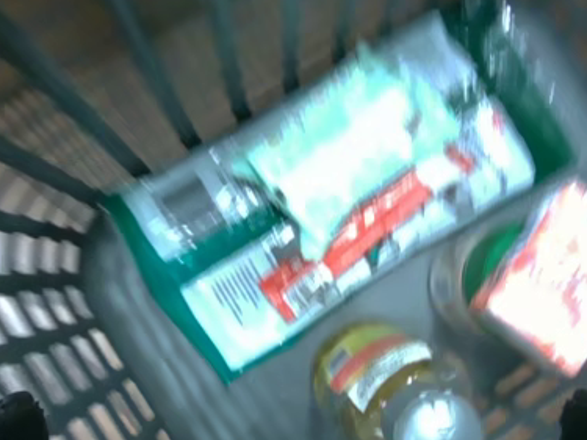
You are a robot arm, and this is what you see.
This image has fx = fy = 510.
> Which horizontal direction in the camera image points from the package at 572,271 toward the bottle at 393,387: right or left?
Left
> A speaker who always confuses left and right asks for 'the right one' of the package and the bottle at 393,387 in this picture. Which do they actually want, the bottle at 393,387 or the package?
The bottle
